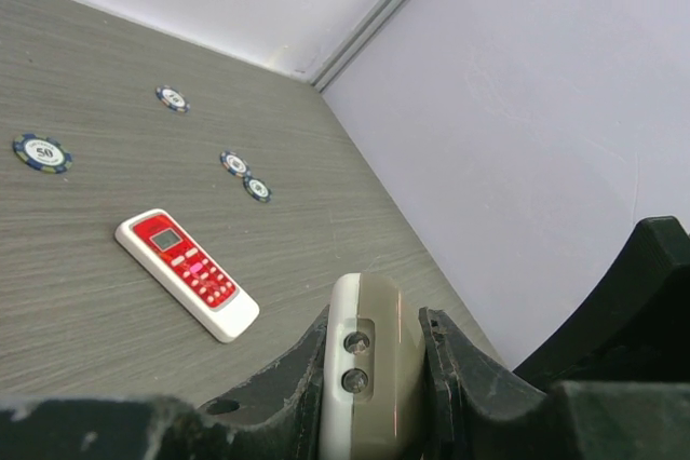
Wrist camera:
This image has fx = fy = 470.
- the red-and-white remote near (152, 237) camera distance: 39.4 centimeters
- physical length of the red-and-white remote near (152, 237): 13.3 centimeters
